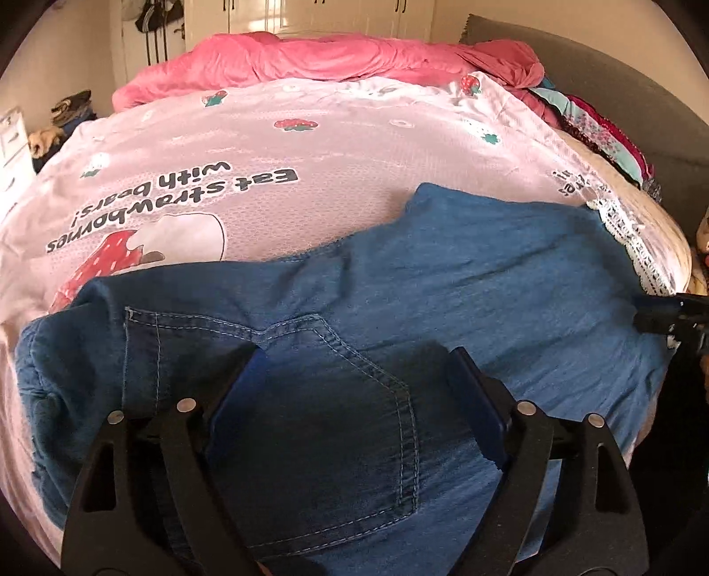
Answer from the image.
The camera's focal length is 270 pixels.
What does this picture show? A black two-jawed gripper is at a blue denim garment lying on a bed with a pink strawberry-print sheet, with a bunched-up pink cover behind it.
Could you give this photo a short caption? Gripper handling denim on a bed
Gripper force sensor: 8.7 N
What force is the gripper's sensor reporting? The gripper force sensor reads 8.7 N.
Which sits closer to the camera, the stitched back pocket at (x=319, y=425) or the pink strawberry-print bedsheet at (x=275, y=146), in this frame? the stitched back pocket
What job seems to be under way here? Handling or folding a garment
